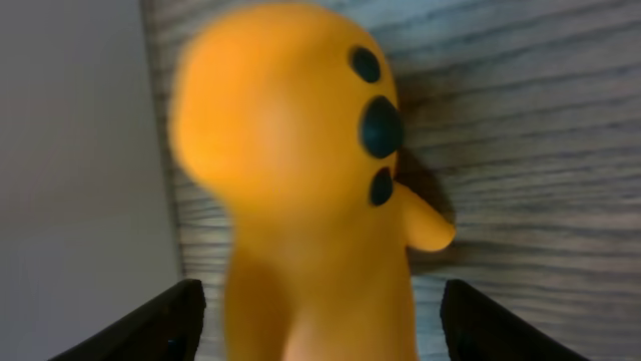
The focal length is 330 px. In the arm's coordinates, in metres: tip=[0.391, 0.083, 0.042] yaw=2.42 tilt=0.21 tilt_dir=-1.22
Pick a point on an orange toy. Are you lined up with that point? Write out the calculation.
Orange toy: at (285, 125)
Going straight down, the gripper lands at: (316, 298)
Offset right in the image ~ -0.004 m
Offset up in the image ~ 0.053 m
Image right, in the arm's axes = (cos(yaw), sin(yaw)) = (cos(2.42), sin(2.42)) = (-0.751, 0.661)
Image up, in the arm's axes = (-sin(yaw), cos(yaw)) = (-0.661, -0.751)
Move = offset right * image right + offset up * image up = -0.004 * (-0.751, 0.661) + 0.053 * (-0.661, -0.751) = (-0.032, -0.042) m
New position = tip + move = (0.391, 0.083) + (-0.032, -0.042) = (0.359, 0.041) m
Distance to move = sqrt((-0.032)**2 + (-0.042)**2) = 0.053 m
Lined up (within 0.02 m)? 0.053 >= 0.02, so no
